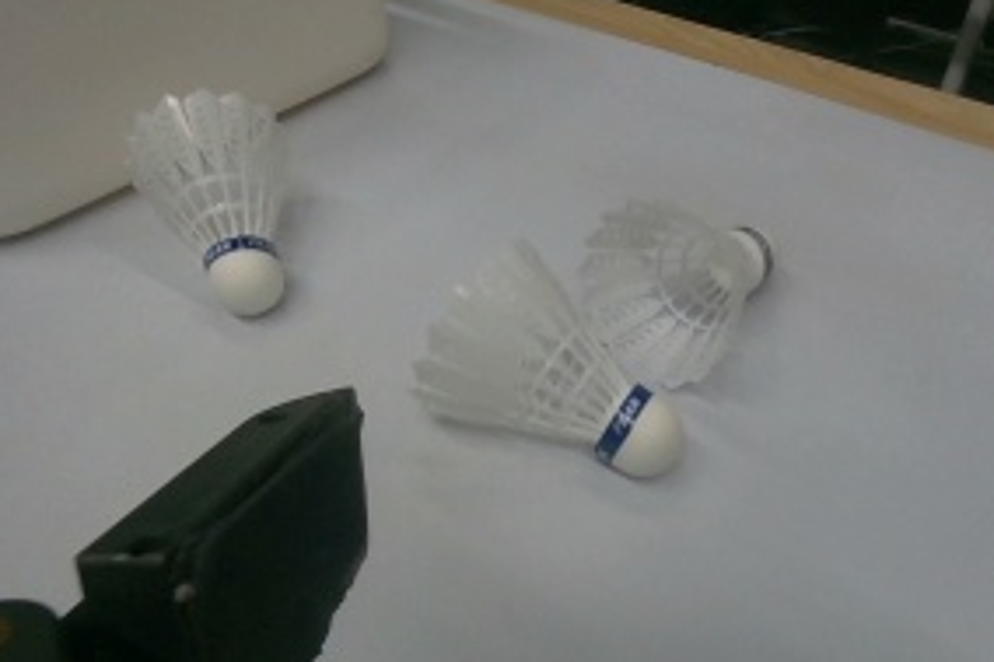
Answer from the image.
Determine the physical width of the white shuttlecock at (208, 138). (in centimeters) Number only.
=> 4.6
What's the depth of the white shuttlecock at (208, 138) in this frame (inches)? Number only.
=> 11.0
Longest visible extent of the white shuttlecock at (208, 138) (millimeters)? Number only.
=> 69
